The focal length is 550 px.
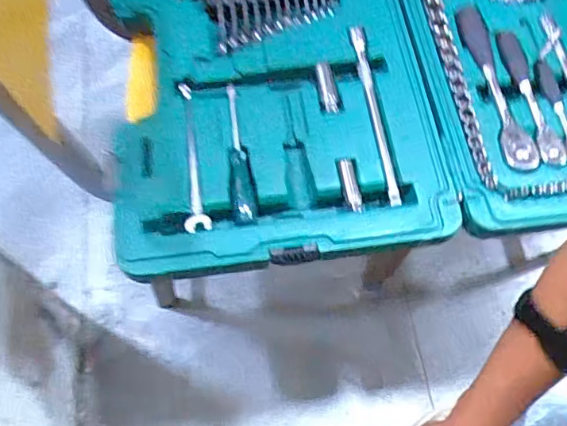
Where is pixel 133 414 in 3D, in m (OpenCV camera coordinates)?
(-0.247, 0.332, 0.903)

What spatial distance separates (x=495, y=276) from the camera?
1.060 m

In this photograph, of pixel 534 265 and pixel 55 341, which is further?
pixel 534 265

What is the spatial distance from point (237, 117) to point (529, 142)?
1.140 feet

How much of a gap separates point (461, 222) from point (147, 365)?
0.615 meters

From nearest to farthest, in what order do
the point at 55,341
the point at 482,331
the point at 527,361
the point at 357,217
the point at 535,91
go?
the point at 527,361
the point at 357,217
the point at 535,91
the point at 55,341
the point at 482,331

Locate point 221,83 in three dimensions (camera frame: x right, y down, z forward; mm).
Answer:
(-78, -164, 692)

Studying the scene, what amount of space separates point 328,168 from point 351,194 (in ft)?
0.135

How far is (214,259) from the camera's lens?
580 millimetres

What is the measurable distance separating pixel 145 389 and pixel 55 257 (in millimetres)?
309

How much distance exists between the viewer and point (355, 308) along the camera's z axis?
3.362ft

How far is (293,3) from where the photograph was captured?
2.464 ft

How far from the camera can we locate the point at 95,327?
97.8 cm

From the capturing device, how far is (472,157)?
2.086 ft

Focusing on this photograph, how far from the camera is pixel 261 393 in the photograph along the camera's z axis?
0.954 metres

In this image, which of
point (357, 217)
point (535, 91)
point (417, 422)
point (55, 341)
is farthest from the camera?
point (417, 422)

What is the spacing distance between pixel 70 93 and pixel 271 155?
72.6 centimetres

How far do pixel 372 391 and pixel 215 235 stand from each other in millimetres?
528

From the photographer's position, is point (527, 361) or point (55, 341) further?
point (55, 341)

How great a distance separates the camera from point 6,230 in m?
1.015

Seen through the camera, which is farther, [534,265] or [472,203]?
[534,265]

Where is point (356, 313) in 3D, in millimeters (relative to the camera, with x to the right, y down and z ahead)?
(136, 188, 1024)

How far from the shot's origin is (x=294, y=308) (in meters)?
1.005
